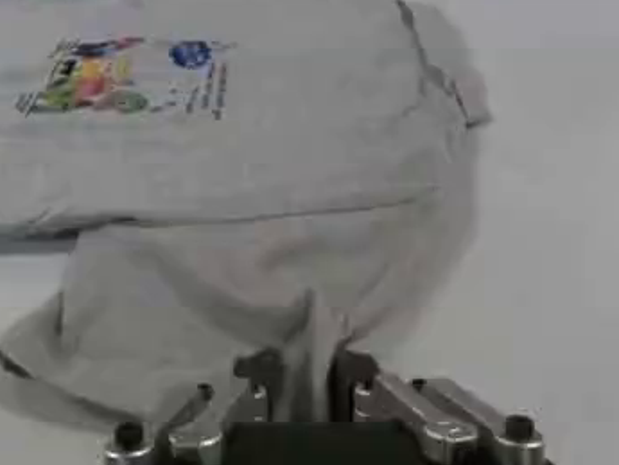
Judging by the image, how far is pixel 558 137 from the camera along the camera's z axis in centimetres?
37.7

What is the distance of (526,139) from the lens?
0.377 meters

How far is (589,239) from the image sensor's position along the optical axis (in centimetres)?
30.5

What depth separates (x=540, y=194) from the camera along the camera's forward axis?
0.334 meters

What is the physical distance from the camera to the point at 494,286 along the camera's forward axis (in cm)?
28.4

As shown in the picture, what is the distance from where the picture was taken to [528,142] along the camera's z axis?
1.224 ft

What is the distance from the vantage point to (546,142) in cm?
37.2
